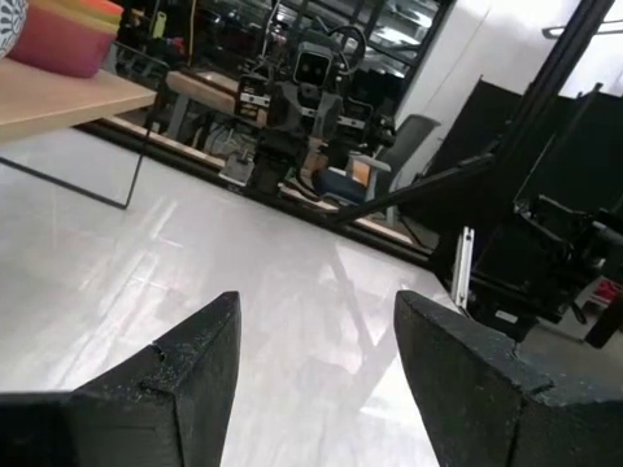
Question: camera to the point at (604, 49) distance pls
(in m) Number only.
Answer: 3.658

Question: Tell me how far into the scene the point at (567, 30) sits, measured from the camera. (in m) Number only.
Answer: 0.699

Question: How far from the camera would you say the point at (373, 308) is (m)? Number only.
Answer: 0.587

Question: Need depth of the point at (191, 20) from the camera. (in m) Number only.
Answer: 3.580

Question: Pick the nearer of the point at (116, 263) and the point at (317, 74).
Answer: point at (116, 263)

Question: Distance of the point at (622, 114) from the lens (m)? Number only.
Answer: 2.815

